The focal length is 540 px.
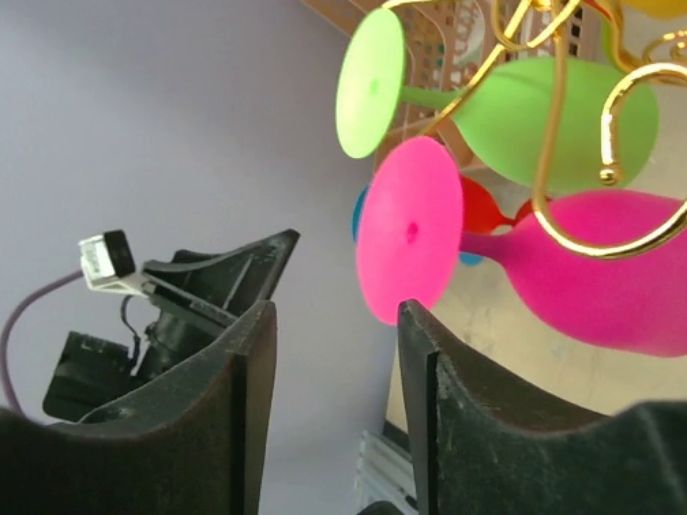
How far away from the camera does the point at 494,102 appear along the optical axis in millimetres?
287

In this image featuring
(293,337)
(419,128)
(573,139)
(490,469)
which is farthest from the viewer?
(293,337)

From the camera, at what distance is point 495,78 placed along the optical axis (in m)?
0.29

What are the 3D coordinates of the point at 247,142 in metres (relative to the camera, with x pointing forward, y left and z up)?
(0.815, 0.147, 0.176)

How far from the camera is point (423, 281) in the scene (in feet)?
0.66

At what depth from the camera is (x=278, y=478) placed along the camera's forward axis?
860mm

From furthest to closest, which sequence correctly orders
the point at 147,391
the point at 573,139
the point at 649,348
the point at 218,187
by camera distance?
the point at 218,187 > the point at 573,139 > the point at 649,348 > the point at 147,391

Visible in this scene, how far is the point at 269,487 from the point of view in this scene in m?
0.85

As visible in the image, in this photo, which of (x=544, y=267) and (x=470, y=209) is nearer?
(x=544, y=267)

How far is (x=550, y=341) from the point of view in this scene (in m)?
0.58

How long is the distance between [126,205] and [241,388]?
72.0 cm

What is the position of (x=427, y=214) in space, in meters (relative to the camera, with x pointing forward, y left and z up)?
(0.206, -0.032, 0.017)

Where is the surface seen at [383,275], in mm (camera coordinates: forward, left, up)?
(227, -17, -8)

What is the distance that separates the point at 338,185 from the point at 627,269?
675 millimetres

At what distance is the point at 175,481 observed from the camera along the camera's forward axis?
0.200ft

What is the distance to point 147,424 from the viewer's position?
0.07m

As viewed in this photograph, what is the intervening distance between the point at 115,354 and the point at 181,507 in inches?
17.05

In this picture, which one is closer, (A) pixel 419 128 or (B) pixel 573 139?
(B) pixel 573 139

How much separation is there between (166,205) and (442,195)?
0.65 m

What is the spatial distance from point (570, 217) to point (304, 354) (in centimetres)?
67.3

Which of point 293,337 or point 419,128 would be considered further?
point 293,337

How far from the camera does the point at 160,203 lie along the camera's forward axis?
2.520 ft

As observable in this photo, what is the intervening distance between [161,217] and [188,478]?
0.75 metres
